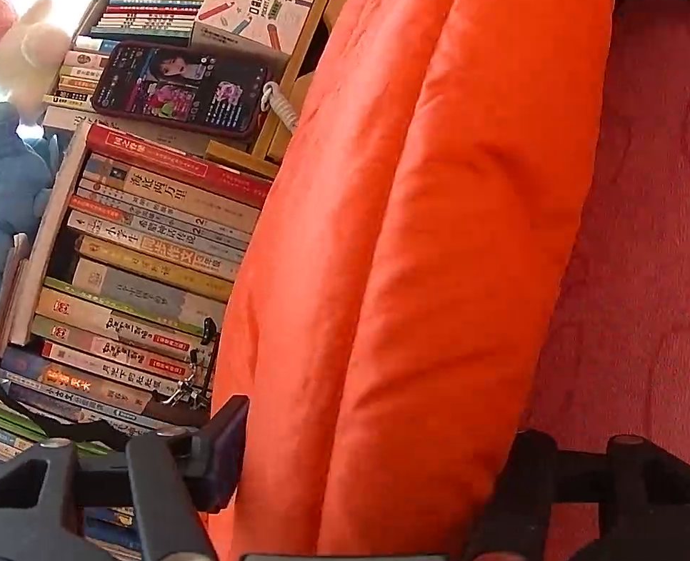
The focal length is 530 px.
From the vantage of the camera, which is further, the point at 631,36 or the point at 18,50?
the point at 18,50

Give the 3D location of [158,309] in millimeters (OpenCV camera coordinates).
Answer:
(-166, 26, 455)

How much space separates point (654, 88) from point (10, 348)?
1.541 ft

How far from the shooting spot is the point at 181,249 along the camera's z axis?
17.77 inches

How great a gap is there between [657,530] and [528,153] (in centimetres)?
6.7

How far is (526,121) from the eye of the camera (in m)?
0.092

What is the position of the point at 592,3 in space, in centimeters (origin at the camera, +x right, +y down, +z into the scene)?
(5.5, -6.2, 9.8)

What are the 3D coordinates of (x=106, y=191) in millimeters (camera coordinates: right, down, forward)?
(-210, -78, 431)

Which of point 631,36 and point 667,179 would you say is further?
point 631,36

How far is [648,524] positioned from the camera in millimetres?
62

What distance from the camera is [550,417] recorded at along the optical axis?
0.157 metres

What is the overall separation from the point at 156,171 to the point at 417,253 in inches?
15.32

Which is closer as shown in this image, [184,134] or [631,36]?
[631,36]

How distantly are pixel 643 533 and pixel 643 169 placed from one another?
129 mm

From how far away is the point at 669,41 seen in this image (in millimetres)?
151

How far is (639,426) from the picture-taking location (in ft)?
0.412

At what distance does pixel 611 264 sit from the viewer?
0.154 meters

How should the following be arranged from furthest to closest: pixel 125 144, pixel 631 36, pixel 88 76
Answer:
1. pixel 88 76
2. pixel 125 144
3. pixel 631 36

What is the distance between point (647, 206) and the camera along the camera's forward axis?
14.6 centimetres

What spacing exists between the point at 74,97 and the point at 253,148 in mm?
195

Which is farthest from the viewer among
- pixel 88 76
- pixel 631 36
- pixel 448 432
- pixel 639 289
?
pixel 88 76

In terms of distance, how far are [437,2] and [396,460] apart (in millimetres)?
93

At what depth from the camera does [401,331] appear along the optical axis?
0.087m
